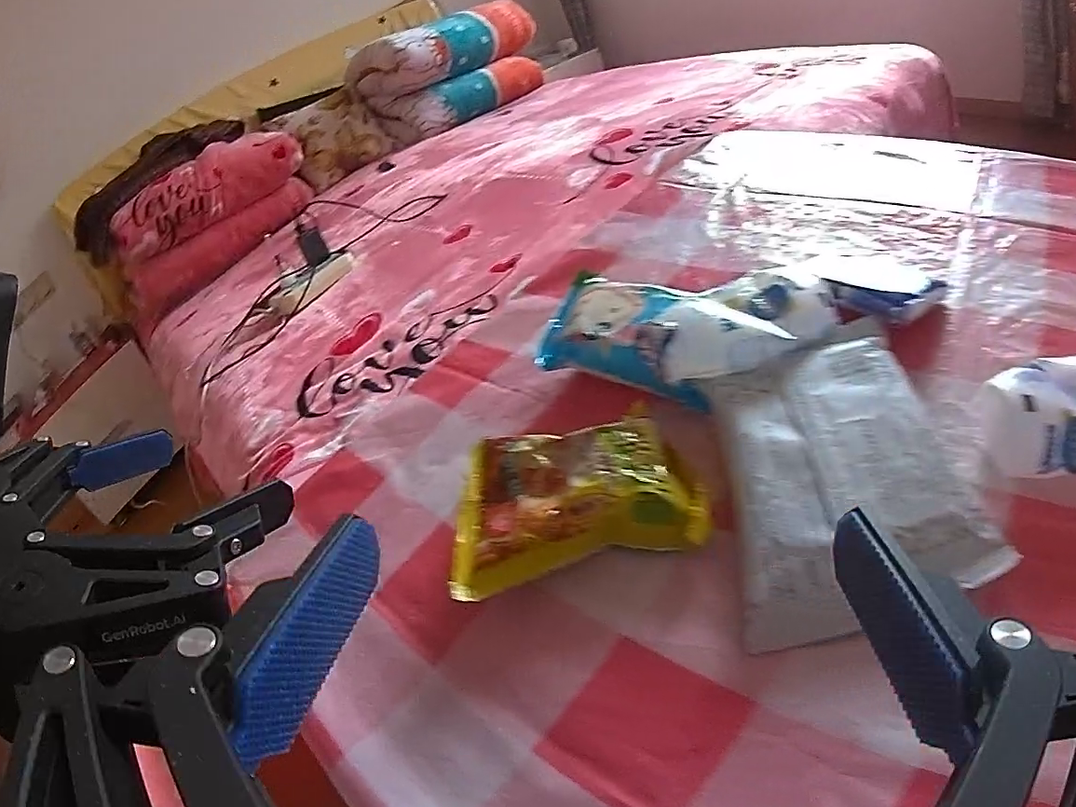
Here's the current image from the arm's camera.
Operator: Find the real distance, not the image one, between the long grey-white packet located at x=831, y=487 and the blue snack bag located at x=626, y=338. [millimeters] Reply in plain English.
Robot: The vector from the long grey-white packet located at x=831, y=487 to the blue snack bag located at x=626, y=338 has a length of 130 mm.
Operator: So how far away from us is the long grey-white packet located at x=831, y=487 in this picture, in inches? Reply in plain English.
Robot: The distance between the lens and the long grey-white packet located at x=831, y=487 is 7.4 in.
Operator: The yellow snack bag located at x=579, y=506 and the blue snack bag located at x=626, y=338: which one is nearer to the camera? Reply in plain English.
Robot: Looking at the yellow snack bag located at x=579, y=506 and the blue snack bag located at x=626, y=338, what sits nearer the lens is the yellow snack bag.
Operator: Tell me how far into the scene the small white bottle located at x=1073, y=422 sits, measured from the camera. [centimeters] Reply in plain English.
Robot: The small white bottle located at x=1073, y=422 has a depth from the camera of 15.9 cm.
